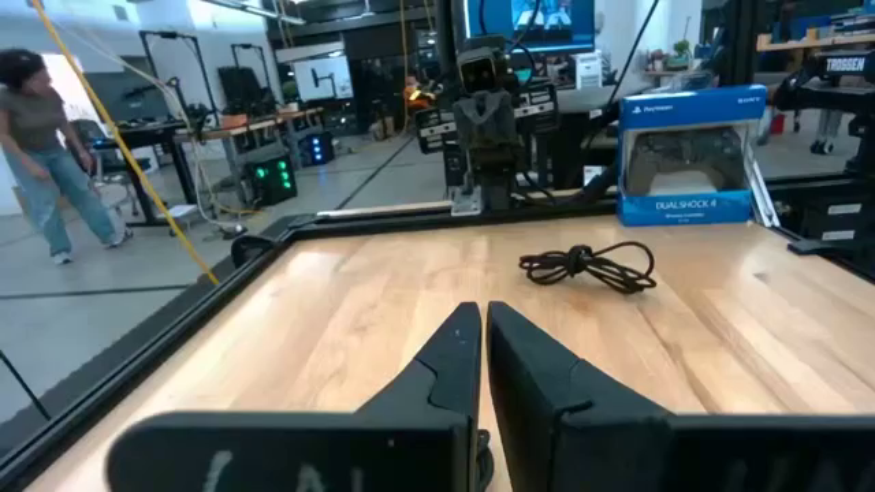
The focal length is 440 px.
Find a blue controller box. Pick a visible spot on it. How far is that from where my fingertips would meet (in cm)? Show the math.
Where the fingertips would meet: at (482, 328), depth ≈ 11.0 cm
Blue controller box: at (685, 129), depth ≈ 60.7 cm
Ahead = object depth − fingertip depth = 60.7 − 11.0 = 49.7 cm
Right of the fingertips ≈ 32.7 cm
Down from the fingertips ≈ -18.7 cm
Total distance = √(ahead² + right² + down²) = √(49.7² + 32.7² + (-18.7)²) = 62.4 cm
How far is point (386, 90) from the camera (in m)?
6.05
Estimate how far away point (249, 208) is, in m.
4.55
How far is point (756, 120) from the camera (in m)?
0.58
